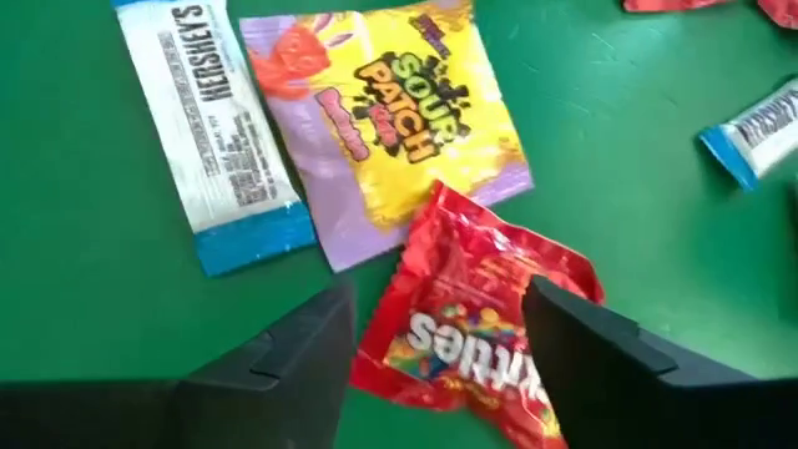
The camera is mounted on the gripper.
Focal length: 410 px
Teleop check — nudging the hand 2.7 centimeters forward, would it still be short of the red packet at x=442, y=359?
no

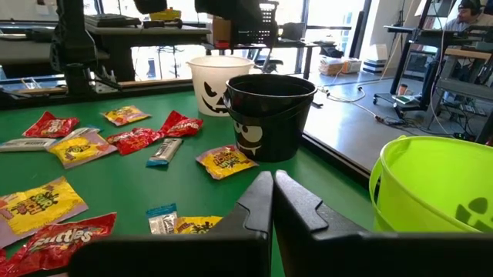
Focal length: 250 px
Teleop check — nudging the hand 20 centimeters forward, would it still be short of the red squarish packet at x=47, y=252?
no

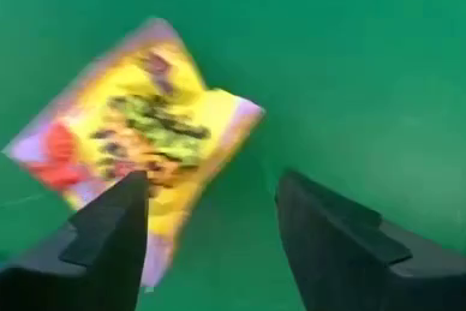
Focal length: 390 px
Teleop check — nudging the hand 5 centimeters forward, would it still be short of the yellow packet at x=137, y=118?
no

